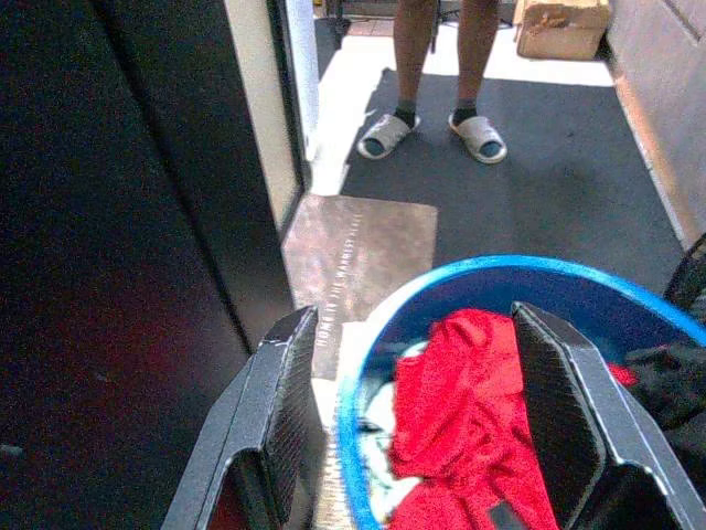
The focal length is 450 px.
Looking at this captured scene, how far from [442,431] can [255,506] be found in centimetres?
31.4

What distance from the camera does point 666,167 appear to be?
115.1 centimetres

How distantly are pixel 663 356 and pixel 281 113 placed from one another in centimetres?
85.2

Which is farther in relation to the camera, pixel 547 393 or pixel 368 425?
pixel 368 425

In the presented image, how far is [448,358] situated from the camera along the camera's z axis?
14.92 inches

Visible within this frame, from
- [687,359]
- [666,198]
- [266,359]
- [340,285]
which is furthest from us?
[666,198]

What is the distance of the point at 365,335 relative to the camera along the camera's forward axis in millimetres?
344

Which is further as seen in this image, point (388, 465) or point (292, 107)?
point (292, 107)

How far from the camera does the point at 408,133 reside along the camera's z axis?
4.312 feet

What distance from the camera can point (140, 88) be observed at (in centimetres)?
17.7

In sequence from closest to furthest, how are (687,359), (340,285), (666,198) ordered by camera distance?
(687,359), (340,285), (666,198)

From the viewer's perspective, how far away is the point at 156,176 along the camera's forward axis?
188 millimetres

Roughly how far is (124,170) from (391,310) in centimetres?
23.7

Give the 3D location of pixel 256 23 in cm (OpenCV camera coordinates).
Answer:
(-18.0, -44.6, 82.8)

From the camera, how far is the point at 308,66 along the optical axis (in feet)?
3.554

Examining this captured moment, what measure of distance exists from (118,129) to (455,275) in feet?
0.962

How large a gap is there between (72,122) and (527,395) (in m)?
0.152

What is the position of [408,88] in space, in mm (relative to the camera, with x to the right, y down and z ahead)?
(151, -489, 1247)

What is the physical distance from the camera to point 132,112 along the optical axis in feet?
0.552

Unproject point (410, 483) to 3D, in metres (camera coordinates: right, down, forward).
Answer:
(0.045, 0.172, 0.357)

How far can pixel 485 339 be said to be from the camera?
38.6 cm

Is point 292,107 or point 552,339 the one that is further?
point 292,107

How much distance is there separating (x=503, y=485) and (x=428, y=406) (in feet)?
0.254
